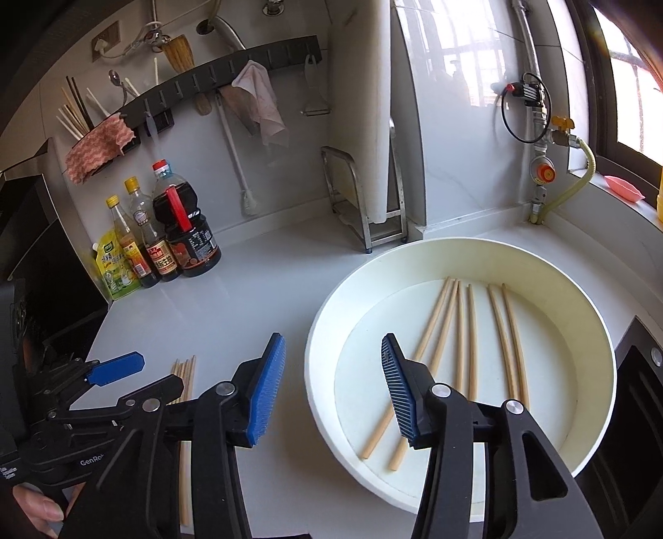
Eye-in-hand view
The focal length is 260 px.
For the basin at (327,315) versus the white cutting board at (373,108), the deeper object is the white cutting board.
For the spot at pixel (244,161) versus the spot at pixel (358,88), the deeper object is the spot at pixel (244,161).
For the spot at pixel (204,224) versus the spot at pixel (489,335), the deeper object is the spot at pixel (204,224).
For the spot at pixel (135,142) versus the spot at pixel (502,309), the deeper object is the spot at pixel (135,142).
